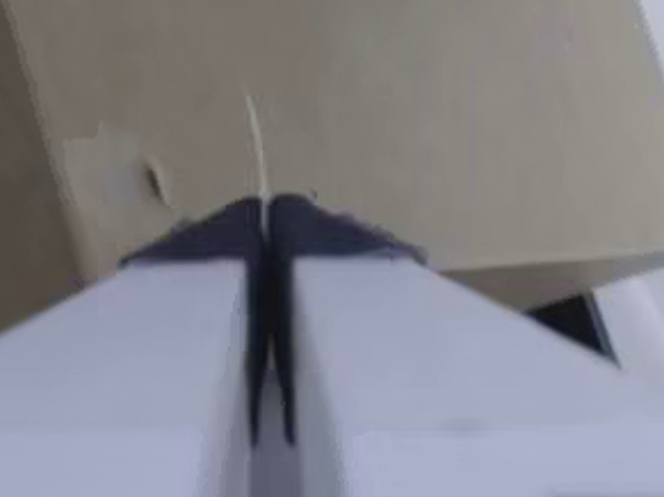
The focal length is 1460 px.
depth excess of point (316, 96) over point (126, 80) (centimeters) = 5.5
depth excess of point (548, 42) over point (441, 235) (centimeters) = 11.8
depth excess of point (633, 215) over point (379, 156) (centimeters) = 14.9
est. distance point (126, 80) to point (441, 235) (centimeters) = 10.0
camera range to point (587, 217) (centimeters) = 38.5
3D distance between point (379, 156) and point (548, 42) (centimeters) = 14.6
